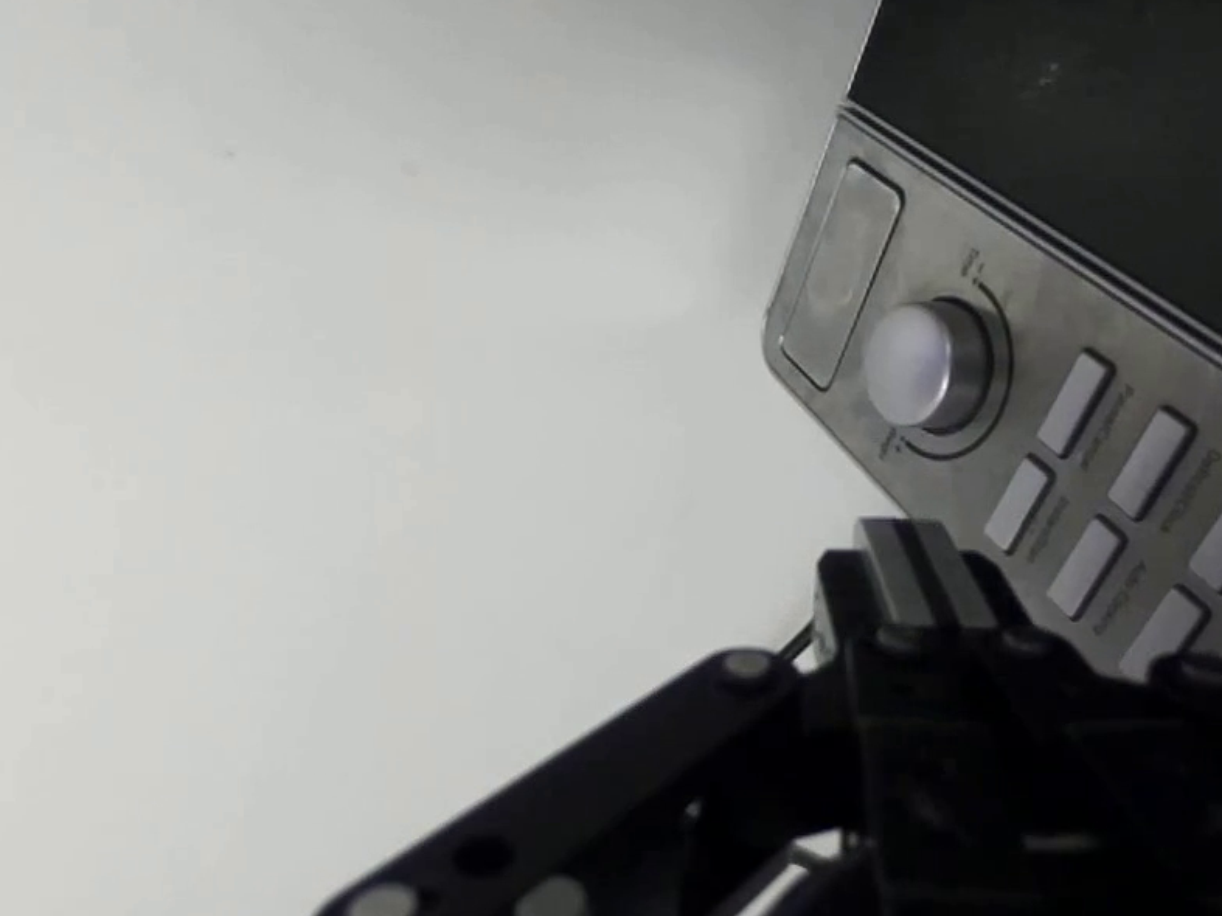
| grip width for the round knob at 927,356 | 3 cm. |
| the long button at 1078,576 distance from lens | 23 cm. |
| est. distance the long button at 1078,576 to the round knob at 927,356 | 6 cm. |
| depth of the round knob at 927,356 | 25 cm. |
